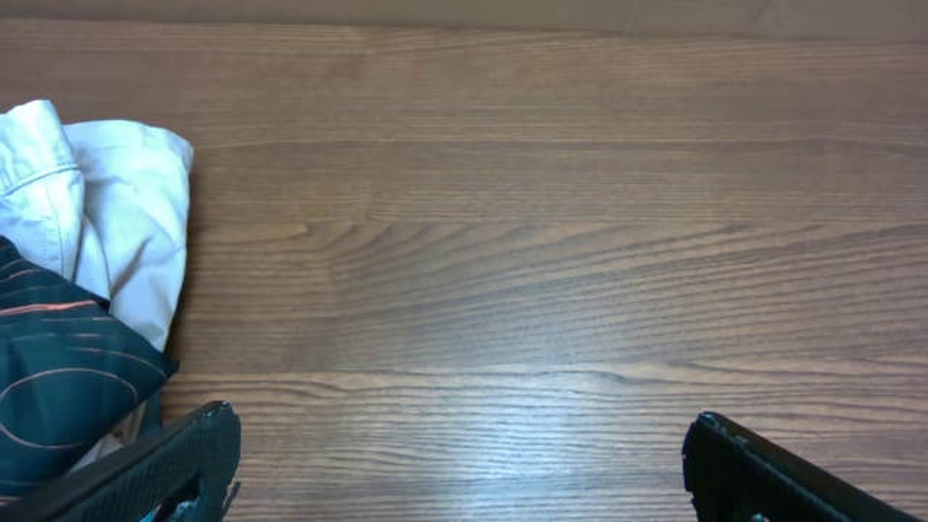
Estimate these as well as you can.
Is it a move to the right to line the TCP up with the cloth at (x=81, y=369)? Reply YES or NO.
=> NO
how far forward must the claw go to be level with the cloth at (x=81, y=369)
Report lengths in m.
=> 0.102 metres
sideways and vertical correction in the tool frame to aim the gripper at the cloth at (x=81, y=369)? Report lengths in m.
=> left by 0.178 metres; down by 0.068 metres
